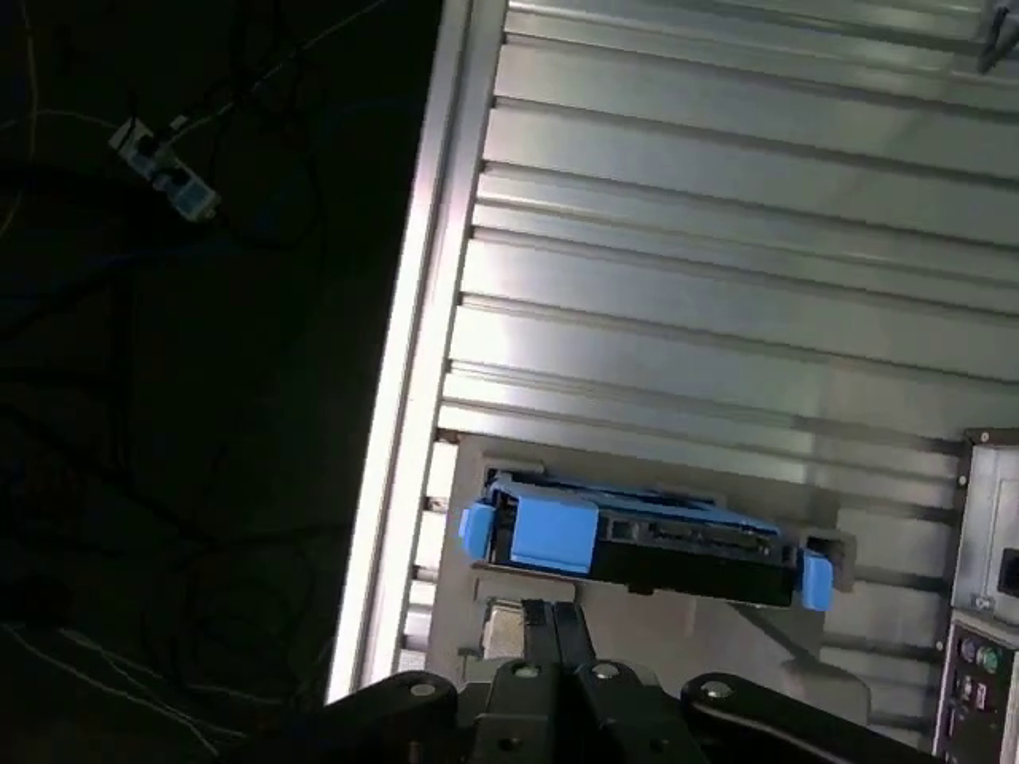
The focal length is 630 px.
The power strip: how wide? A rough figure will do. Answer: That'd be about 73 mm.
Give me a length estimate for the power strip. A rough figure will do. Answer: 244 mm.
